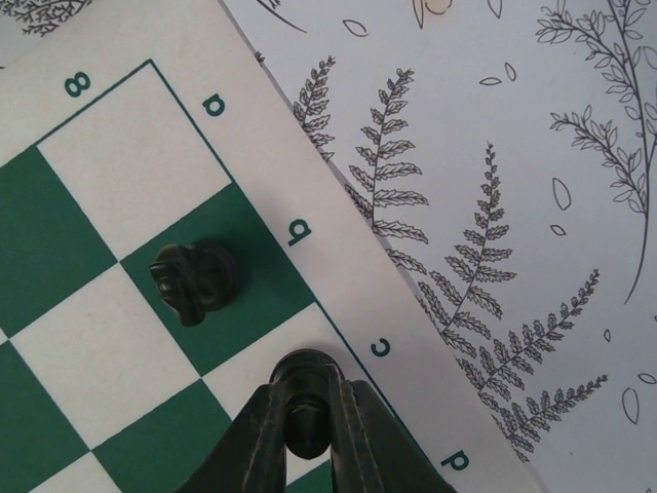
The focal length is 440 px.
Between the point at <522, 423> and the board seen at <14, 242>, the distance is 14.2 centimetres.
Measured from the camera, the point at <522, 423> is 11.9 centimetres away.
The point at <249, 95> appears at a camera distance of 11.0 centimetres.
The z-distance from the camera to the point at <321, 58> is 11.1 centimetres.
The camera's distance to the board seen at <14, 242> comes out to 11.1 centimetres.
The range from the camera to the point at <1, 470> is 11.4 centimetres.
